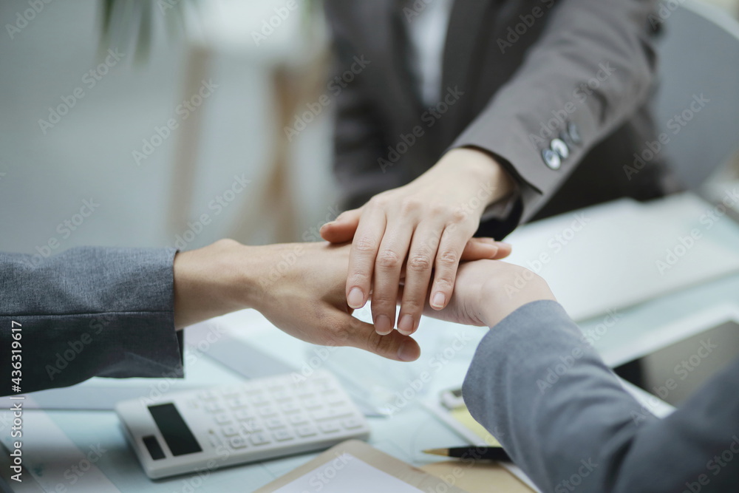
Estimate the distance from the camera to the white calculator at (239,423). Tell me briefly.
Answer: Close to 625 millimetres.
How far does the pen at (472,452) lie from the point of view of this shot? Tell me briefly.
Answer: 606 millimetres or so.
checking depth order, point (635,270) or point (245,291) nearer the camera? Tell me briefly.
Answer: Point (245,291).
Quick sanity check: point (338,324) more than 400 millimetres out from the camera? Return a boolean.
Answer: True
distance camera point (218,301)
Answer in a sentence.
Answer: I'd estimate 632 millimetres.
